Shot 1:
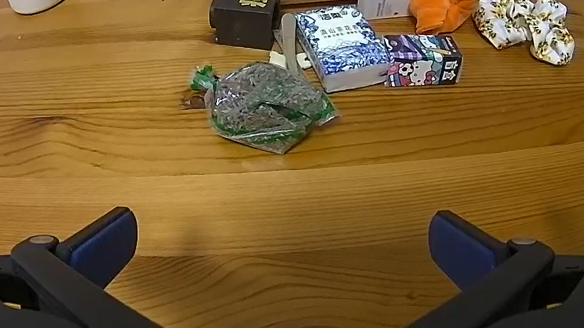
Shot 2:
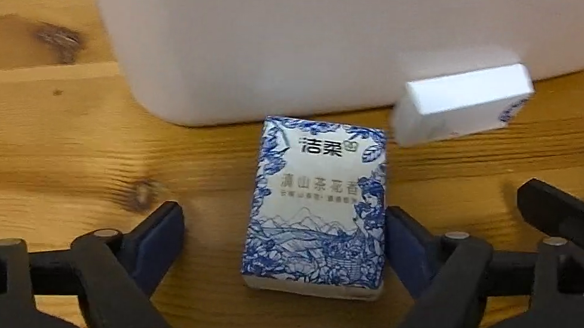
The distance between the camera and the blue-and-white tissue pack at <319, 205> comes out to 13.3cm.
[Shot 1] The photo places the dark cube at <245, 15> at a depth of 28.0cm.
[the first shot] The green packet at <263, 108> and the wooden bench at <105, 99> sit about 10.9cm from each other.
